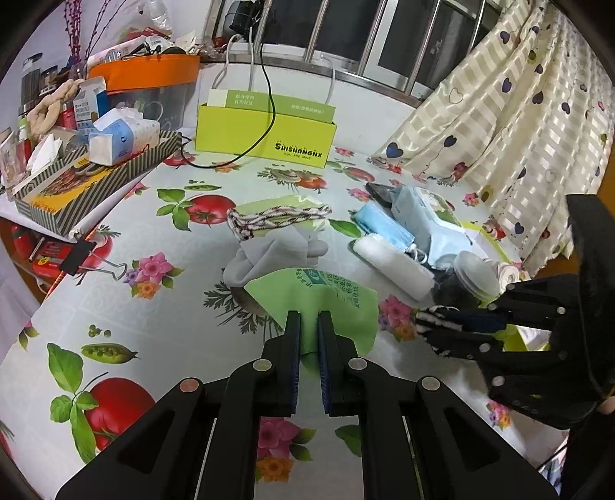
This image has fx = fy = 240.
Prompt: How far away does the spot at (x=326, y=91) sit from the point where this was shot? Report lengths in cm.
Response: ~49.8cm

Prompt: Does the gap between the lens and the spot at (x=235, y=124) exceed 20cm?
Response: Yes

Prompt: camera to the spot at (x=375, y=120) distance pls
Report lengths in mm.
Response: ~542mm

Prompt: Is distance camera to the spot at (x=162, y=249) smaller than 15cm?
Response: No

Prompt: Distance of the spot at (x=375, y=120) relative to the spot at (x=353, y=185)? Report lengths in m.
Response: ~0.271m

